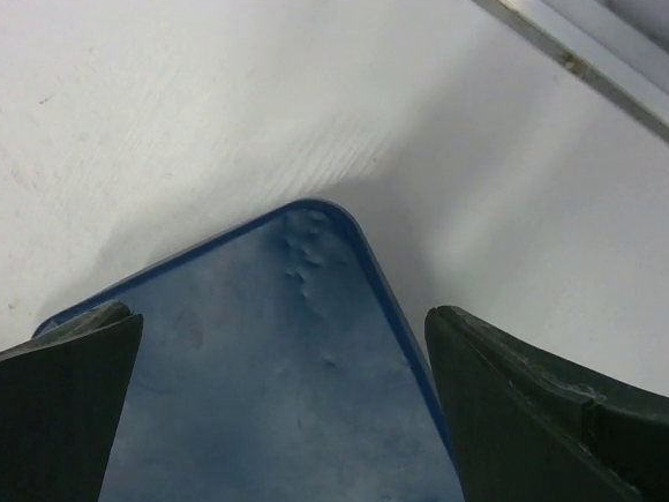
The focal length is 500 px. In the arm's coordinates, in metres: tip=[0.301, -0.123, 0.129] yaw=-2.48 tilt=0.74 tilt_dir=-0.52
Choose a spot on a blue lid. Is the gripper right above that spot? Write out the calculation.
Blue lid: at (282, 426)
Where the gripper would land: (333, 264)
Gap right in the image ≈ -0.022 m
Gap up in the image ≈ -0.077 m
Image right, in the arm's axes = (cos(yaw), sin(yaw)) = (cos(-2.48), sin(-2.48)) = (-0.789, -0.614)
Image up, in the arm's axes = (-sin(yaw), cos(yaw)) = (0.614, -0.789)
Move = gap right × image right + gap up × image up = -0.022 × (-0.789, -0.614) + (-0.077) × (0.614, -0.789) = (-0.030, 0.074) m
Goal = tip + move = (0.301, -0.123) + (-0.030, 0.074) = (0.271, -0.049) m
Length of the move = √((-0.030)² + 0.074²) = 0.080 m
Lined up (within 0.02 m)? 0.080 ≥ 0.02, so no
